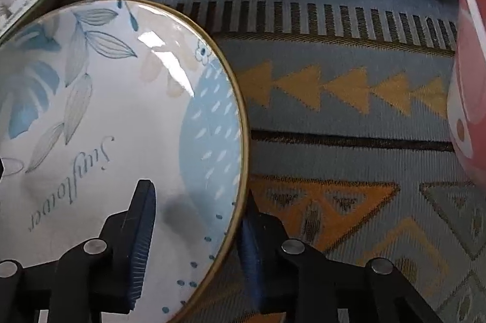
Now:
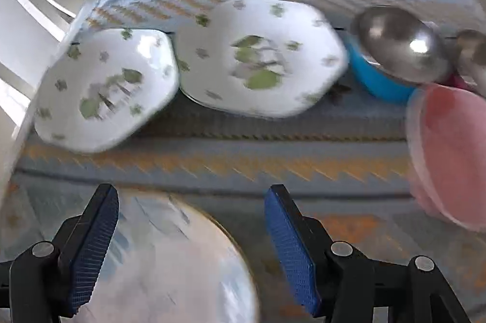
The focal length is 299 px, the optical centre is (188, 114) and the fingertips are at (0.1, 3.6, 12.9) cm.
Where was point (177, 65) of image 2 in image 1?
out of view
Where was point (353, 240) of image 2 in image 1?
[347, 224]
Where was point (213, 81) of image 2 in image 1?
out of view
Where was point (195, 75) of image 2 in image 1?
out of view
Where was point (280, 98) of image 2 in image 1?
out of view
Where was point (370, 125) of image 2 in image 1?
[375, 19]
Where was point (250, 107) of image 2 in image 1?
out of view
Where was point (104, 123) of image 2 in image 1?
out of view
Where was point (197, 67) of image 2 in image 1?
out of view
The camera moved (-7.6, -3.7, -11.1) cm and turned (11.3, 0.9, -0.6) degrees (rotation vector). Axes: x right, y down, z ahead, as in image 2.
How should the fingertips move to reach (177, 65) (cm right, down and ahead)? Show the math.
Match in image 1: out of view, so can't triangulate
Estimated depth: about 32.6 cm
Right of the camera = (x - centre x) * depth / focal length = (177 - 188) * 32.6 / 299 = -1.2 cm
Down from the camera = (y - centre y) * depth / focal length = (65 - 114) * 32.6 / 299 = -5.3 cm
From the fingertips = (right, down, depth) - fingertips = (-1.2, -5.3, 32.6) - (0.1, 3.6, 12.9) = (-1.3, -8.9, 19.7) cm
Between the fingers? no
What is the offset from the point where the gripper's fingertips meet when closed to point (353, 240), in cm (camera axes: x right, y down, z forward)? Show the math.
Match in image 1: (347, 224)
Lens distortion: too large to triangulate
Estimated depth: about 21.5 cm
Right of the camera: about 14.4 cm
Down from the camera: about 11.0 cm
From the fingertips = (right, down, depth) - fingertips = (14.4, 11.0, 21.5) - (0.1, 3.6, 12.9) = (14.3, 7.4, 8.6) cm
Between the fingers? no
